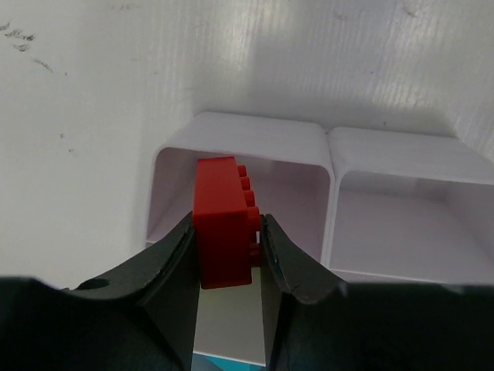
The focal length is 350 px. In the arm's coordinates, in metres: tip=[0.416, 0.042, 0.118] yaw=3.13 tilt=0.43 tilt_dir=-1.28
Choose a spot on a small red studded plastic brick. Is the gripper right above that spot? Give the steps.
Small red studded plastic brick: pixel (221, 253)
Spot straight below the gripper: (232, 220)
Error right in the picture ≈ 0.000 m
Error up in the picture ≈ 0.001 m
Picture right, in the arm's axes = (cos(yaw), sin(yaw)) = (cos(3.13), sin(3.13)) = (-1.000, 0.012)
Picture up, in the arm's axes = (-sin(yaw), cos(yaw)) = (-0.012, -1.000)
Move = error right × picture right + error up × picture up = 0.000 × (-1.000, 0.012) + 0.001 × (-0.012, -1.000) = (0.000, -0.001) m
Target = tip + move = (0.416, 0.042) + (0.000, -0.001) = (0.416, 0.041) m
Length of the move = √(0.000² + (-0.001)²) = 0.001 m
Lined up (within 0.02 m)? 0.001 < 0.02, so yes
